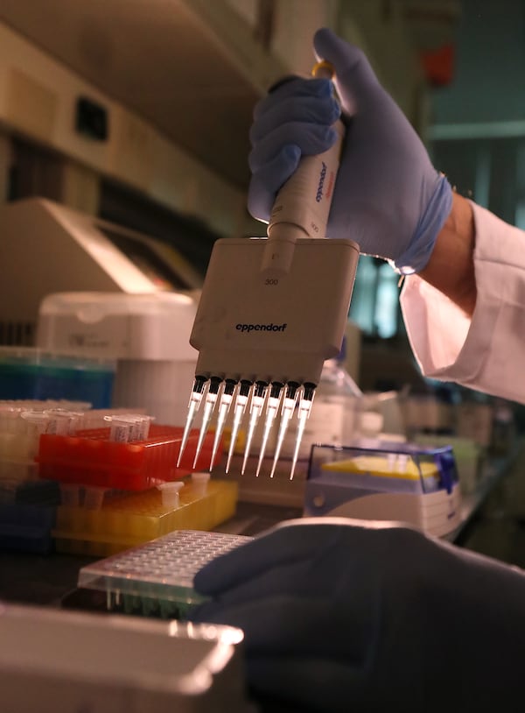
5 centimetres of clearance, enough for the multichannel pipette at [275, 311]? no
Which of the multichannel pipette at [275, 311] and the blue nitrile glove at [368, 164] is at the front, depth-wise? multichannel pipette
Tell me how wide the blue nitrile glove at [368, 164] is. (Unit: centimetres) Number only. 12.3
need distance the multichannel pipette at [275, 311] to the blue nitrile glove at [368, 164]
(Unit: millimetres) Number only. 228
